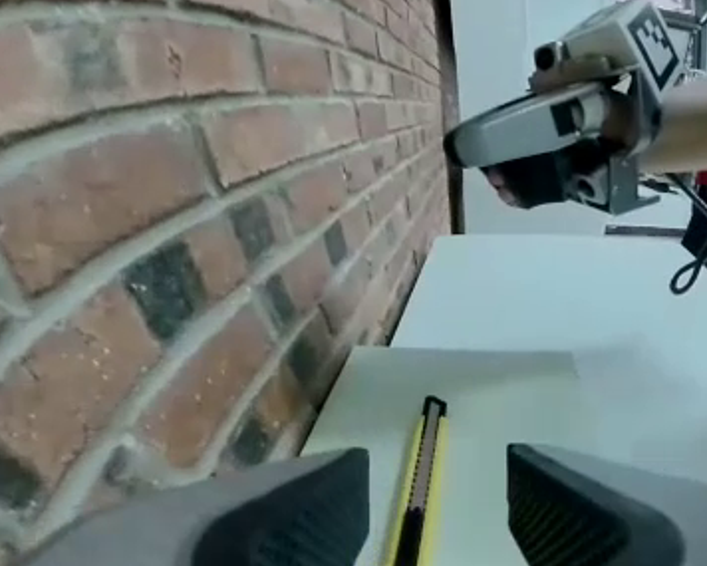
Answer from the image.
| depth margin pixel <300, 418> over pixel <529, 404> (centimetres) | 4 |
| depth margin pixel <296, 181> over pixel <529, 420> (centimetres) | 6 |
| depth margin pixel <592, 368> over the knife seen at <410, 503> (centimetres) | 12 |
| depth margin pixel <471, 346> over pixel <624, 175> (centimetres) | 23 |
